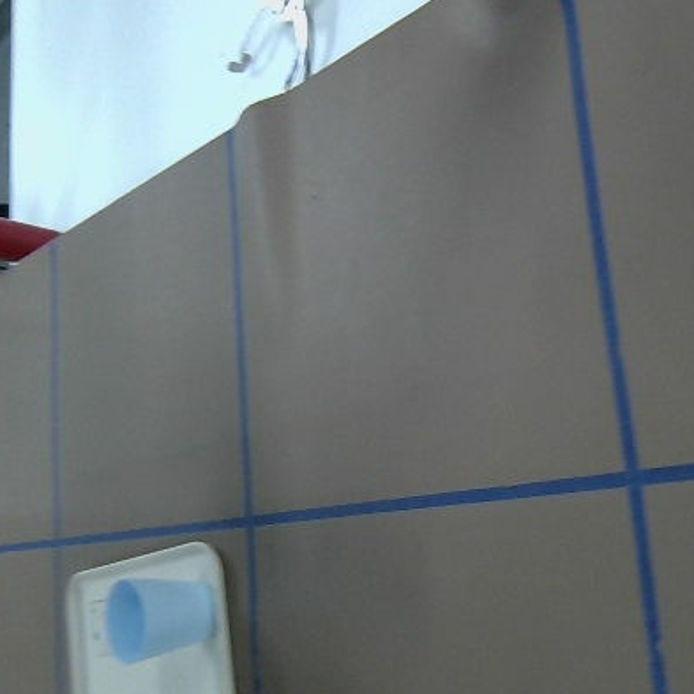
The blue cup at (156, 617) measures 0.066 meters across.
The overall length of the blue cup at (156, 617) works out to 0.101 meters.
